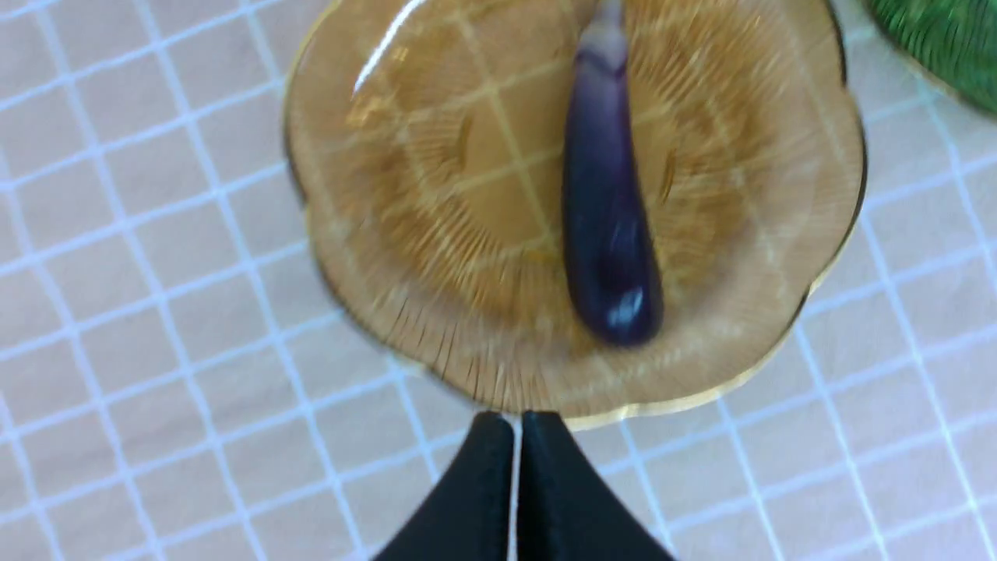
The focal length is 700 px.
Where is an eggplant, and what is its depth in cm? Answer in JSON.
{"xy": [607, 226], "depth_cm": 30.1}
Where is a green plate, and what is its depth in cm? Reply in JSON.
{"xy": [942, 39], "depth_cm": 33.1}
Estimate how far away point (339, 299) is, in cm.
30.7
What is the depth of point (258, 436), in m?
0.35
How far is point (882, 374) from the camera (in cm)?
33.9
